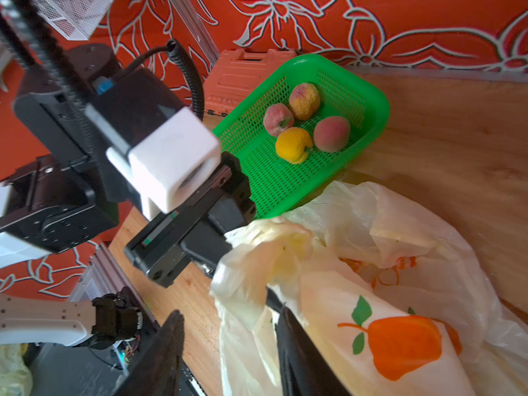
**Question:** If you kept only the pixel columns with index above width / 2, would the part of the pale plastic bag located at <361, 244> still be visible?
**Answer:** Yes.

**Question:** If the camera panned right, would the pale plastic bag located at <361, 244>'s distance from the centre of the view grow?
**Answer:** No.

